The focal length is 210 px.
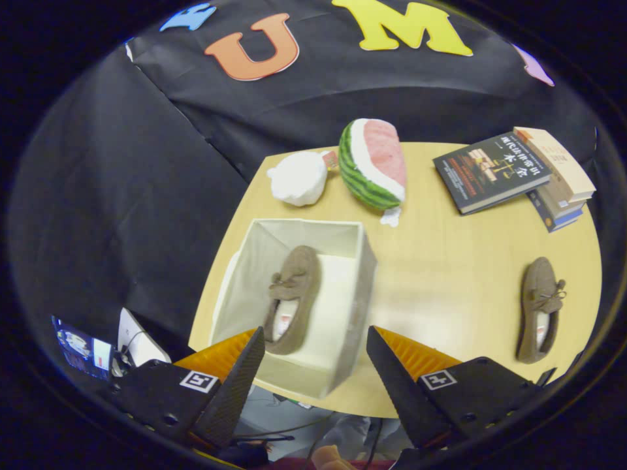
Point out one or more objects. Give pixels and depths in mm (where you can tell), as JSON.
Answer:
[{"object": "open beige fabric storage box", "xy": [362, 274]}, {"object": "plush watermelon slice", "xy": [374, 163], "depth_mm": 378}, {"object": "table", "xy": [452, 261], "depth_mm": 338}, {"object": "white plush toy", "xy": [298, 177], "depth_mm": 472}]

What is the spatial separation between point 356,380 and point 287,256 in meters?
0.324

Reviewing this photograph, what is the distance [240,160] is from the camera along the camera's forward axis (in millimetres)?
905

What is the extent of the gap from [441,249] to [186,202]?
37.54 inches

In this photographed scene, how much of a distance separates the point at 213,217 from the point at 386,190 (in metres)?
0.836

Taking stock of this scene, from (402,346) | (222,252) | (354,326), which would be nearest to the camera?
(402,346)

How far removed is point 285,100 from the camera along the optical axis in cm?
58.8

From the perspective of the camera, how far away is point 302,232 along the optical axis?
1.164ft

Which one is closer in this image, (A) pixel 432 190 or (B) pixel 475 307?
(B) pixel 475 307

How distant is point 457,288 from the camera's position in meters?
0.306

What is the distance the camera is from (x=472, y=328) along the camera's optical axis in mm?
250

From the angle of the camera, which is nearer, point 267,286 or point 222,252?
point 267,286

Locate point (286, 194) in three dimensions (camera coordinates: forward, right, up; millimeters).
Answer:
(482, -64, 109)

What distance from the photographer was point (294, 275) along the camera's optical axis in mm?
384

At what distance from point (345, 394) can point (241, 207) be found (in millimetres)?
666

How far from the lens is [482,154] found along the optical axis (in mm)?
335

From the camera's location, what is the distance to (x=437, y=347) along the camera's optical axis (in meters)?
0.261

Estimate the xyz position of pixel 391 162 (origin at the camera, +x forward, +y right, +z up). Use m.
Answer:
(0.381, 0.156, 0.170)
